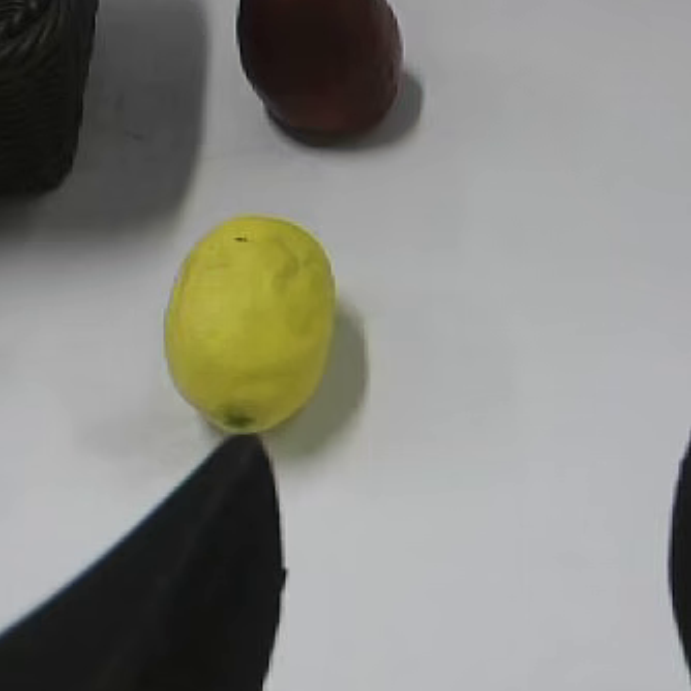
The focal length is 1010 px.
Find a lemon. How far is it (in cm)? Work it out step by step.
Position in the image: (251, 317)
Edge pixels: (164, 324), (334, 324)
Size in the image = 334 − 164 = 170 px
Physical size ≈ 5.2 cm
Depth = focal length × physical size ÷ size in the image = 1010 × 5.2 ÷ 170 = 30.9 cm
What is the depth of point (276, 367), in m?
0.31
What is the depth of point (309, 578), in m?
0.32
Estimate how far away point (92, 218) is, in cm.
39.9
